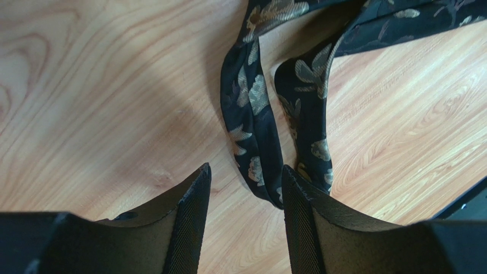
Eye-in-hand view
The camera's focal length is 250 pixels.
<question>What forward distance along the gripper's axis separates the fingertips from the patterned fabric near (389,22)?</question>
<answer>That'd be 7.3 centimetres.</answer>
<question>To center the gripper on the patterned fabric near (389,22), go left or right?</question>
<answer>right</answer>
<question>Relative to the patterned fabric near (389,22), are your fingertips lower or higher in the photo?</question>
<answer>In the photo, the fingertips appear lower than the patterned fabric near (389,22).</answer>
